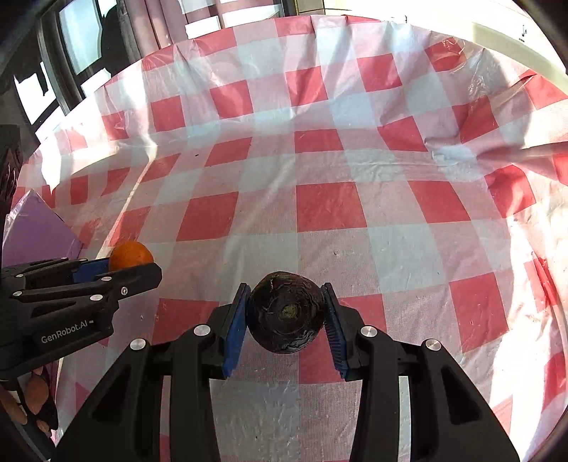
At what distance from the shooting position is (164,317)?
145 mm

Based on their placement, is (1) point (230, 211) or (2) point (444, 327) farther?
(1) point (230, 211)

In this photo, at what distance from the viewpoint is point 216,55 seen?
218 mm

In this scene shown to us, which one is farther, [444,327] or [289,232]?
[289,232]

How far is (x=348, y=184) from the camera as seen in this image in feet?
0.651

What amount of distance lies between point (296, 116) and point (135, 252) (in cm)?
27.2

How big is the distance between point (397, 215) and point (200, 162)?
239 mm

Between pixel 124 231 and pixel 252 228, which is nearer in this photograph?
pixel 252 228

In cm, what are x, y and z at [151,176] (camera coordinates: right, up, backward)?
(-19.6, 8.9, -27.0)

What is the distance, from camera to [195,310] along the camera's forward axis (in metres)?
0.147

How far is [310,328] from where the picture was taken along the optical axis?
3.89 inches

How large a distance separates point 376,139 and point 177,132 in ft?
0.974

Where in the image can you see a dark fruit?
[287, 311]

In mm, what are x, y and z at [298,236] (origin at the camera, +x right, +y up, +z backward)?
(11, 0, -172)

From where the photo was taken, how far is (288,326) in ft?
0.322

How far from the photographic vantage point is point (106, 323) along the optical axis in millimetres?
70

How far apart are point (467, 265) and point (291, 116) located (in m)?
0.288

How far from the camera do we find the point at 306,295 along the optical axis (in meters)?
0.102
